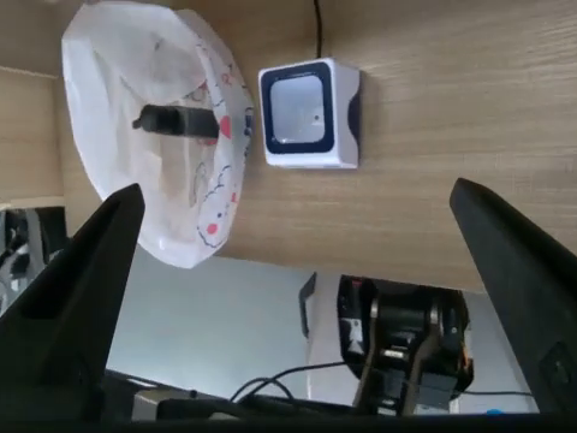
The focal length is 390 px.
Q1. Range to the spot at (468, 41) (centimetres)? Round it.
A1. 37cm

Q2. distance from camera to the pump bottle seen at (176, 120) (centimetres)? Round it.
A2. 47cm

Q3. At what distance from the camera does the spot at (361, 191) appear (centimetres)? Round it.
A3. 43cm

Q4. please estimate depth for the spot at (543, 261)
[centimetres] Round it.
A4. 9cm

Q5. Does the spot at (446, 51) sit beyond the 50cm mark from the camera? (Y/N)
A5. N

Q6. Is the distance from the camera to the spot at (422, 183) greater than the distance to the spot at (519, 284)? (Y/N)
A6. Y

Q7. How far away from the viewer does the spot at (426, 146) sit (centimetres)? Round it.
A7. 39cm

